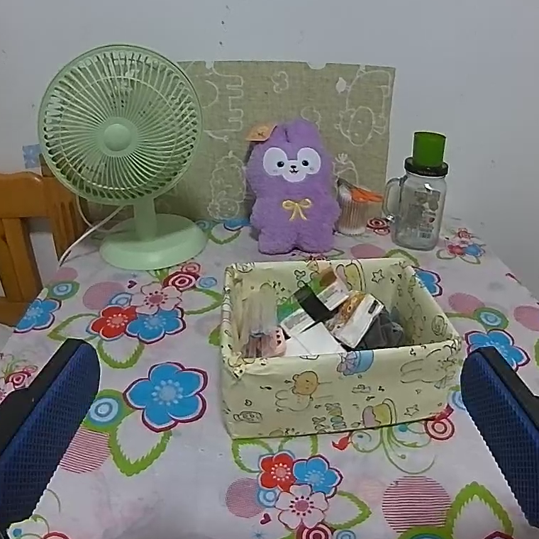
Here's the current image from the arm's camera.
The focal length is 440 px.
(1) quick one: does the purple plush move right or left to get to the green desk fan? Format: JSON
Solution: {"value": "left"}
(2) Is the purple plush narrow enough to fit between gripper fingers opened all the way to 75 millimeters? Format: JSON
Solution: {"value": false}
